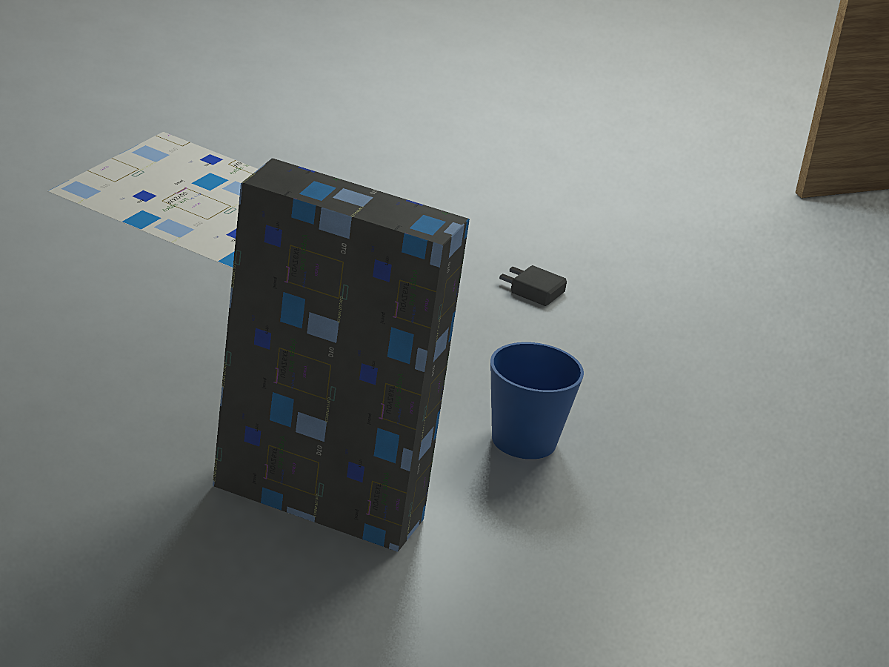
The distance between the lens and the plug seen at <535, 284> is two hundred thirty-three centimetres.
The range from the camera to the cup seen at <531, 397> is two hundred three centimetres.
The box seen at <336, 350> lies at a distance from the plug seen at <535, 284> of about fifty-two centimetres.
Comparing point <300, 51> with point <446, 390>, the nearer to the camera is point <446, 390>.
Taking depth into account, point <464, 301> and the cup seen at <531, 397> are thirty-one centimetres apart.
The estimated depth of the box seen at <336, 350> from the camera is one hundred eighty-five centimetres.
